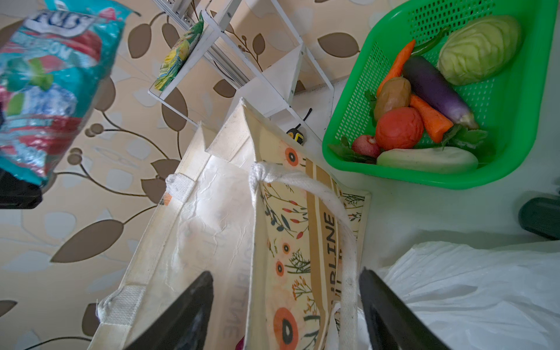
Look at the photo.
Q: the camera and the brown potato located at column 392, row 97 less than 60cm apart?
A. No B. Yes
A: B
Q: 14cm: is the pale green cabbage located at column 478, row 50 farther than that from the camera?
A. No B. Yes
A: B
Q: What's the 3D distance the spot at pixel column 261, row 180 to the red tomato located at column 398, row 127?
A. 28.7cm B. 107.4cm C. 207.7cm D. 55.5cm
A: A
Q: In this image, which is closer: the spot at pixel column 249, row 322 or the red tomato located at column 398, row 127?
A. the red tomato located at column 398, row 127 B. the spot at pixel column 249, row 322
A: B
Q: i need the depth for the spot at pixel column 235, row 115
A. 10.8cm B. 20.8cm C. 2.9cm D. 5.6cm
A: B
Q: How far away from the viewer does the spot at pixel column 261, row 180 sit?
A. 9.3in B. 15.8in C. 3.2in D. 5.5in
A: D
